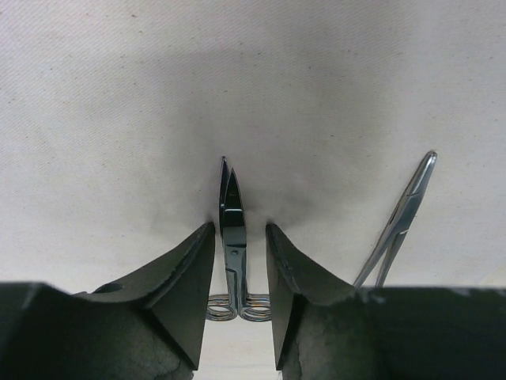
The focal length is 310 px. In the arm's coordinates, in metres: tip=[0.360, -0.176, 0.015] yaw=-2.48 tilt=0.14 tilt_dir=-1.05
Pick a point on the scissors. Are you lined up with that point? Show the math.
Scissors: pixel (232, 229)
Where the gripper would land: (240, 229)
Offset right in the picture ≈ -0.003 m
Offset up in the picture ≈ 0.010 m
Picture right, in the arm's axes = (cos(yaw), sin(yaw)) = (cos(-2.48), sin(-2.48)) = (-0.789, -0.614)
Picture up, in the arm's axes = (-sin(yaw), cos(yaw)) = (0.614, -0.789)
Move = offset right × picture right + offset up × picture up = -0.003 × (-0.789, -0.614) + 0.010 × (0.614, -0.789) = (0.009, -0.006) m
Goal = tip + move = (0.360, -0.176) + (0.009, -0.006) = (0.369, -0.182) m
Length of the move = √(0.009² + (-0.006)²) = 0.011 m
Lined up (within 0.02 m)? 0.011 < 0.02, so yes
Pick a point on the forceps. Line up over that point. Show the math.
Forceps: pixel (399, 226)
Where the gripper would land: (240, 229)
Offset right in the picture ≈ 0.075 m
Offset up in the picture ≈ 0.004 m
Picture right, in the arm's axes = (cos(yaw), sin(yaw)) = (cos(-2.48), sin(-2.48)) = (-0.789, -0.614)
Picture up, in the arm's axes = (-sin(yaw), cos(yaw)) = (0.614, -0.789)
Move = offset right × picture right + offset up × picture up = 0.075 × (-0.789, -0.614) + 0.004 × (0.614, -0.789) = (-0.057, -0.049) m
Goal = tip + move = (0.360, -0.176) + (-0.057, -0.049) = (0.303, -0.225) m
Length of the move = √((-0.057)² + (-0.049)²) = 0.075 m
Lined up before moving (within 0.02 m)? 0.075 ≥ 0.02, so no
